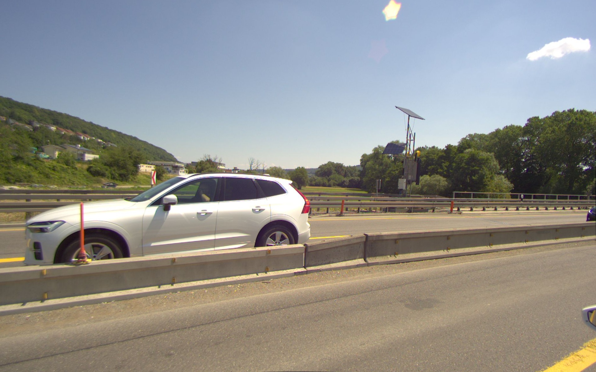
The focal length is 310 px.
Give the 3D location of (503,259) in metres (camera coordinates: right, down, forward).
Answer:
(4.34, 1.46, 6.52)

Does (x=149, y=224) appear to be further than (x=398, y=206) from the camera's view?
No

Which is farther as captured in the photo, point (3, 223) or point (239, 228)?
point (3, 223)

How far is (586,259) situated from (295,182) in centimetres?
650

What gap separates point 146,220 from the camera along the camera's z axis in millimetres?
4584

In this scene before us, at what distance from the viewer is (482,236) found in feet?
23.8

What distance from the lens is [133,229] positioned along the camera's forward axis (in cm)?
458

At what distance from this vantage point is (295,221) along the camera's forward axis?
5.90 m

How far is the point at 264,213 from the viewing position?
5.58 metres

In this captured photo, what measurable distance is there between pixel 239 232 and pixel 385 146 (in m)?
15.2

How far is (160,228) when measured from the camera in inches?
185

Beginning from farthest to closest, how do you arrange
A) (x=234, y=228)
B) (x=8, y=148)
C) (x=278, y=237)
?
(x=8, y=148) → (x=278, y=237) → (x=234, y=228)

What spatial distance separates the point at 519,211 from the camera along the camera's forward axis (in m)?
20.7

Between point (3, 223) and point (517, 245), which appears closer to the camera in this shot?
point (517, 245)

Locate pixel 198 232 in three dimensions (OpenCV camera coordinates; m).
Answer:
(-1.66, 0.69, 4.99)

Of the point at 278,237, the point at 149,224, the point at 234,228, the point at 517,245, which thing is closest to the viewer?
the point at 149,224

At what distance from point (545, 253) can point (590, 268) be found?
3.68ft

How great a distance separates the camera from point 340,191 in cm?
1799

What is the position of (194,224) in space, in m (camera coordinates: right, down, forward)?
(-1.70, 0.57, 4.93)

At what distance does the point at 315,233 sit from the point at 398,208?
13.2m

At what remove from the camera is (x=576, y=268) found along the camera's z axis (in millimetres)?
5880

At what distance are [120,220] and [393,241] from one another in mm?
4758

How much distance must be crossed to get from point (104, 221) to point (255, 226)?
2.31 m
